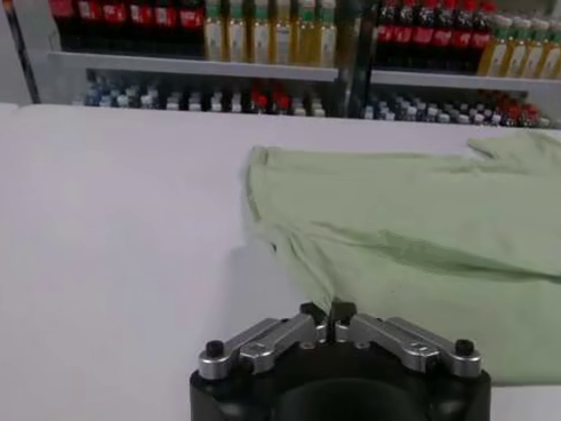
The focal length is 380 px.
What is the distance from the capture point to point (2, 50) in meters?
1.715

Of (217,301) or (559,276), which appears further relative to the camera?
(559,276)

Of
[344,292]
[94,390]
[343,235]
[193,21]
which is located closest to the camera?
[94,390]

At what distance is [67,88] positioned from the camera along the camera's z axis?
133.9 cm

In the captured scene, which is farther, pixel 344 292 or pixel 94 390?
pixel 344 292

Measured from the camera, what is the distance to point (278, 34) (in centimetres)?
121.7

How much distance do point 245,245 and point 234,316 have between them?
8.1cm

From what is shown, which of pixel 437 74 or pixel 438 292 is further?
pixel 437 74

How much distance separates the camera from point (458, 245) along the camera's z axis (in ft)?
1.156

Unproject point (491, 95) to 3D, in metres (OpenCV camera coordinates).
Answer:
(0.903, -0.489, 1.554)

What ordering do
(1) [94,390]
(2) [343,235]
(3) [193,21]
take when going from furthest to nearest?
(3) [193,21] → (2) [343,235] → (1) [94,390]

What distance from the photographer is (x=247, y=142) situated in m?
0.521

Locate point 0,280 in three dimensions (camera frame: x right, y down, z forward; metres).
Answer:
(-0.207, 0.052, 0.290)

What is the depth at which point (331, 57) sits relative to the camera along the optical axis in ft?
4.145

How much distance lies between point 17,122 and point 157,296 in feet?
1.279

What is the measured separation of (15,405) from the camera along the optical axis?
0.706 ft

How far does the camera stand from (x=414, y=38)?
1.263 m

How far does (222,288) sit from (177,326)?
0.045 metres

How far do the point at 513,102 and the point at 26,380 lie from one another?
1792 mm

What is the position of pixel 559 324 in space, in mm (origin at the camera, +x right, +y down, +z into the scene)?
(220, 90, 281)

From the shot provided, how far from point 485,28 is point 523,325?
1327 millimetres

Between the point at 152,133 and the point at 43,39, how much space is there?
0.947m

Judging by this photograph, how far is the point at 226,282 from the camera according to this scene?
30.2 cm
